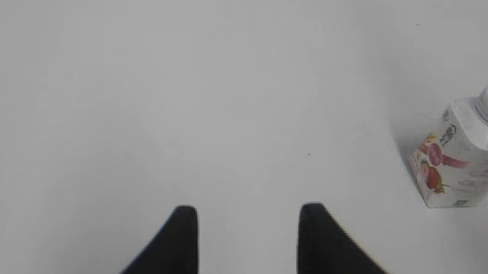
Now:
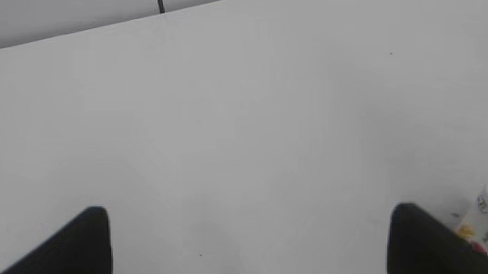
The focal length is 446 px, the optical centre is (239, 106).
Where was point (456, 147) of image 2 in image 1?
[447, 96]
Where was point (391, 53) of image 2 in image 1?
[418, 22]
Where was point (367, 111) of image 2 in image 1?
[385, 58]
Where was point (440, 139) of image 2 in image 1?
[436, 89]
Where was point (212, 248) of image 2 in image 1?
[243, 116]
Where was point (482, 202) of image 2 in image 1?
[446, 113]
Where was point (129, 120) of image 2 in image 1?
[197, 24]
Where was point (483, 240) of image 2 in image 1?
[440, 140]
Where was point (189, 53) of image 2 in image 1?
out of view
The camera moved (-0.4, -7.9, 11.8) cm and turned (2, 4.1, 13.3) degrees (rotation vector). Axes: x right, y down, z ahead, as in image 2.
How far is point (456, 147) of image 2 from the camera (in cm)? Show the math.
Same point in image 1: (447, 96)
Lens distortion: small
With the camera's turn undone = (447, 96) rotated by (-2, -4.1, -13.3) degrees = (403, 69)
Parallax in y = 69 − 147 = -78 px
Pixels from centre = 69 − 106 = -37 px
Depth = (focal length × move down − pixels from centre × move ahead) / parallax = (446 × (-7.9) − (-37) × 11.8) / (-78) = (-3523.4 − (-436.6)) / (-78) = -3086.8 / (-78) = 39.6 cm
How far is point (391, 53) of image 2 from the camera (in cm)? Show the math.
Same point in image 1: (418, 22)
Lens distortion: small
With the camera's turn undone = (418, 22) rotated by (-2, -4.1, -13.3) degrees = (360, 6)
Parallax in y = 6 − 53 = -47 px
Pixels from centre = 6 − 106 = -100 px
Depth = (focal length × move down − pixels from centre × move ahead) / parallax = (446 × (-7.9) − (-100) × 11.8) / (-47) = (-3523.4 − (-1180)) / (-47) = -2343.4 / (-47) = 49.9 cm
